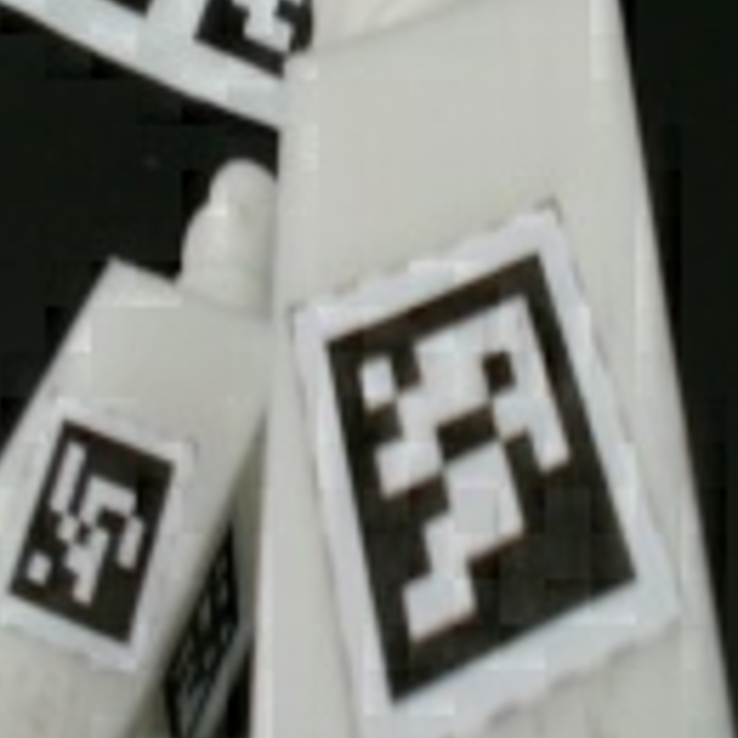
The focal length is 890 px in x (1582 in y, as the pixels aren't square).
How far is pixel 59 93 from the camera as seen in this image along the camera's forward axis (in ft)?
0.754

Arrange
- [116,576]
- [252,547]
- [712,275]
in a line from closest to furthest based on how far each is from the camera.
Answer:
[116,576]
[252,547]
[712,275]

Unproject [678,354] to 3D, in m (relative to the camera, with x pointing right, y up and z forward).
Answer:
(0.074, 0.002, 0.210)

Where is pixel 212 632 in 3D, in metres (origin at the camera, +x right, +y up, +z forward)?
(-0.027, -0.026, 0.160)

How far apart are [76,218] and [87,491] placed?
0.076 m

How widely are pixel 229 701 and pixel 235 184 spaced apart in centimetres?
5.8

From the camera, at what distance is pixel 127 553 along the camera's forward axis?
147mm

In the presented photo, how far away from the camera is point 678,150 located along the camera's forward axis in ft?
0.769

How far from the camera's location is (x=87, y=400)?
156mm

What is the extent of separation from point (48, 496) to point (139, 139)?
0.088 metres

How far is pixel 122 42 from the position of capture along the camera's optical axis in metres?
0.237

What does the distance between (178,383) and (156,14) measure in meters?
0.103

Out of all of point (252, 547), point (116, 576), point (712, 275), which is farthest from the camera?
point (712, 275)

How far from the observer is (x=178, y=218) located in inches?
8.57

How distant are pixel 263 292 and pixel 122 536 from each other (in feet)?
0.138

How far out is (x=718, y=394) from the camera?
207 millimetres

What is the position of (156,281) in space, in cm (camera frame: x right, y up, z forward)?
(-3.9, 0.9, 16.5)

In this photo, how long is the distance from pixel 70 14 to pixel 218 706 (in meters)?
0.123

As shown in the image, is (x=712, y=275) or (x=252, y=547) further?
(x=712, y=275)

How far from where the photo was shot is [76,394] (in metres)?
0.157

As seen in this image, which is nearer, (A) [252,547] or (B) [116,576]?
(B) [116,576]

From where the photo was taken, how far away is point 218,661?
16.6cm
